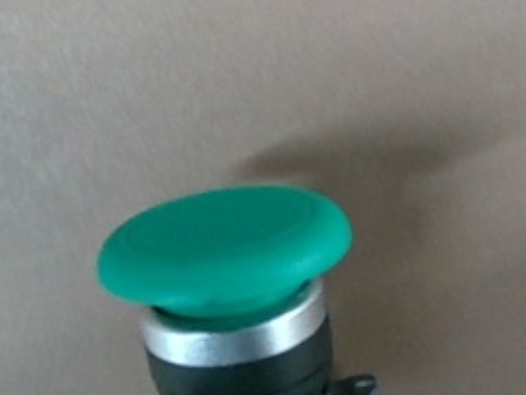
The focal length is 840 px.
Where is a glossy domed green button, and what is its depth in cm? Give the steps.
Location: (228, 254)
Opposite edges: (96, 266), (349, 247)
Size in pixels = sqrt((349 - 96)**2 + (266 - 247)**2) = 254 px
True size ~ 3.9 cm
Distance = focal length * true size / size in pixels = 840 * 3.9 / 254 = 12.9 cm
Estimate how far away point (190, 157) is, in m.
0.156
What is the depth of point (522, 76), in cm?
14.6
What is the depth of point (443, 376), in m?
0.166
